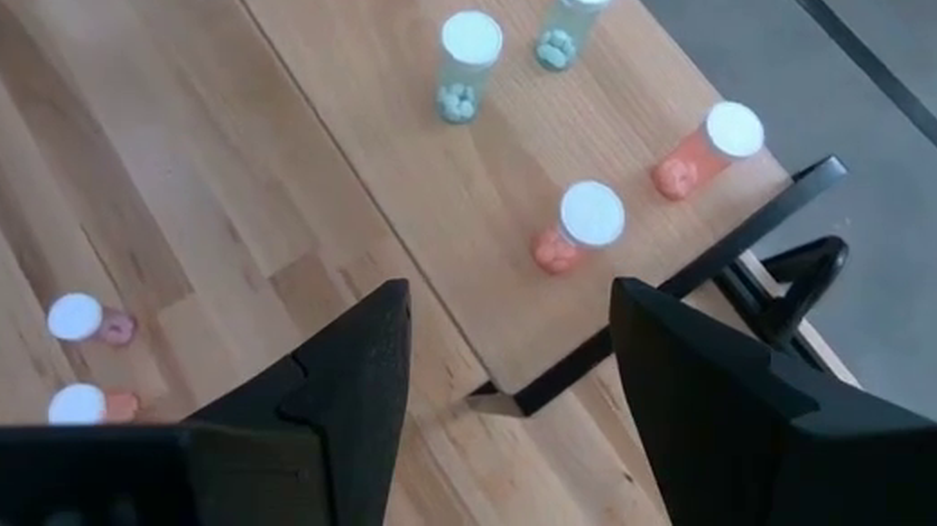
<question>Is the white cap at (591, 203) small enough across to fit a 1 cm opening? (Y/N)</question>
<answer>N</answer>
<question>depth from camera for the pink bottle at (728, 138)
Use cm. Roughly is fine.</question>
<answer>Roughly 25 cm from the viewpoint.</answer>
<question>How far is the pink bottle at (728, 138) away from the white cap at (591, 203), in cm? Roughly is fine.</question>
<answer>About 7 cm.</answer>
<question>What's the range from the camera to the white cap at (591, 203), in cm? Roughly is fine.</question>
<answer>23 cm from the camera.</answer>
